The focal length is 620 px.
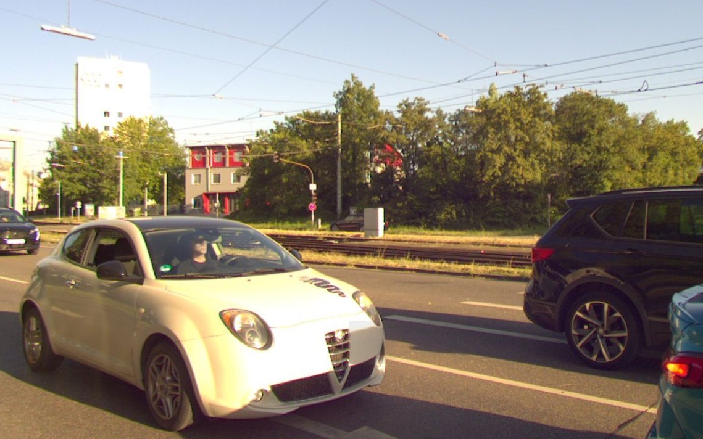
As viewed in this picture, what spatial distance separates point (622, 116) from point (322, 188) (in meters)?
31.3

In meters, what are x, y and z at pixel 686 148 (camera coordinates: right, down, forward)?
(34.34, -7.09, 59.88)

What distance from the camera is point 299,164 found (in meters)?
66.8

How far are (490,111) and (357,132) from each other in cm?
1972

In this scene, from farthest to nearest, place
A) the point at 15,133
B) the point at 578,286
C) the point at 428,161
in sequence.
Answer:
the point at 428,161
the point at 15,133
the point at 578,286

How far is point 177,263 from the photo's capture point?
604cm

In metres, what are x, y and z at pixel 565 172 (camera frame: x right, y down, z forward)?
(18.73, -3.93, 52.01)

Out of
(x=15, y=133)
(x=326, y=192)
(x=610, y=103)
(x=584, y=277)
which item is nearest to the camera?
(x=584, y=277)

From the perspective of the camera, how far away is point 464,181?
167ft

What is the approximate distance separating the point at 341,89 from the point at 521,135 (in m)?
23.4

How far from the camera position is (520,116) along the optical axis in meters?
44.9

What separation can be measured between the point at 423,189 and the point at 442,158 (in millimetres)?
7341

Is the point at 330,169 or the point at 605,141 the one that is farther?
the point at 330,169

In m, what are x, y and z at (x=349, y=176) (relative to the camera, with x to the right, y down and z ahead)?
(-0.07, -4.27, 63.30)

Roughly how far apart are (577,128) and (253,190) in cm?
3865

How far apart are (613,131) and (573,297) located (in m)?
44.4

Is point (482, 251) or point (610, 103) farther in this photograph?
point (610, 103)

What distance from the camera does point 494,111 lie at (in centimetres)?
4574

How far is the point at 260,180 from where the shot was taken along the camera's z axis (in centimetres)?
7526

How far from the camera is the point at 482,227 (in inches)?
1868

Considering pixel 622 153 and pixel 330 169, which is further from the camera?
pixel 330 169

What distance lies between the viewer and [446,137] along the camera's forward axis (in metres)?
56.6

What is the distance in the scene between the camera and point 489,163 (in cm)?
4572
